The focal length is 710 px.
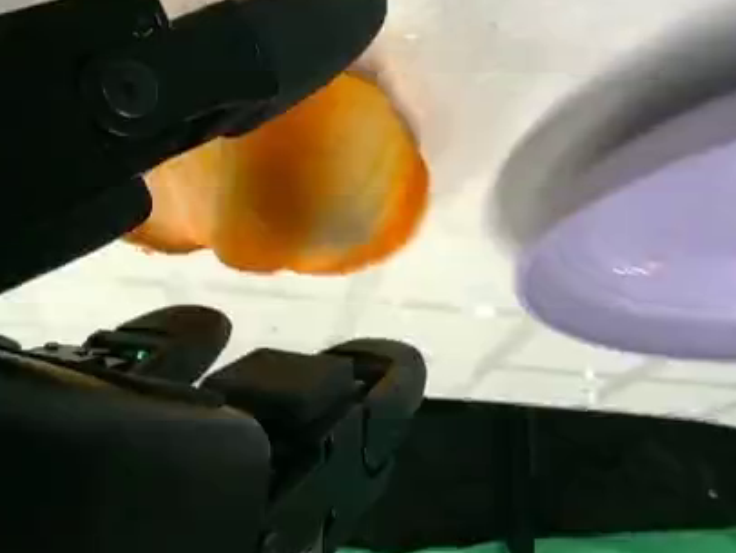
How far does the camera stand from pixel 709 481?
813 mm

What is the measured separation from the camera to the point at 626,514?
2.633 feet

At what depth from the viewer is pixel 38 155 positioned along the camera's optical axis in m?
0.069

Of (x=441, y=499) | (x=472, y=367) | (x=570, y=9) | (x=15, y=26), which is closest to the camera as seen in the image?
(x=15, y=26)

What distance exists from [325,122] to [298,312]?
196 millimetres

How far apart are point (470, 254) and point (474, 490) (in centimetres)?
54.9

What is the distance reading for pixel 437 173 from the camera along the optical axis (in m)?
0.230

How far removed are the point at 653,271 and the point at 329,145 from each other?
0.162 m

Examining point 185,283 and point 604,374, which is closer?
point 185,283

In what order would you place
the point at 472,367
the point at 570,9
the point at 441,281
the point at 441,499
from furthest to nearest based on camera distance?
the point at 441,499 > the point at 472,367 > the point at 441,281 > the point at 570,9

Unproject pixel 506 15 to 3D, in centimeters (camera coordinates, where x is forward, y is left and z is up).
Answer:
(16.5, -3.1, 6.0)

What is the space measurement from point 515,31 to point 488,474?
0.674 meters

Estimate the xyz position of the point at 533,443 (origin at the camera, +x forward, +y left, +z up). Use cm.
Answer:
(79.8, -17.6, -18.0)

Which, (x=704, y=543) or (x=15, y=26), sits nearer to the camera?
(x=15, y=26)

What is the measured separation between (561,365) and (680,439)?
473 mm

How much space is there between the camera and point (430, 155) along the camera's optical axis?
0.220m

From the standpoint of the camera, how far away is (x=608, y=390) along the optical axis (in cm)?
46.3

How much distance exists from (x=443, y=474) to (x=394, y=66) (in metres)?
0.652

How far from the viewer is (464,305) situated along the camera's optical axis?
33.6 centimetres

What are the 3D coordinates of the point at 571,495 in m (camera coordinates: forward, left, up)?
(0.796, -0.215, -0.235)

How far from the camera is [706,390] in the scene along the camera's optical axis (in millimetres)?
461

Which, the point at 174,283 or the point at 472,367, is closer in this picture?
the point at 174,283

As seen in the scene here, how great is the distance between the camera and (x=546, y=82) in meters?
0.187
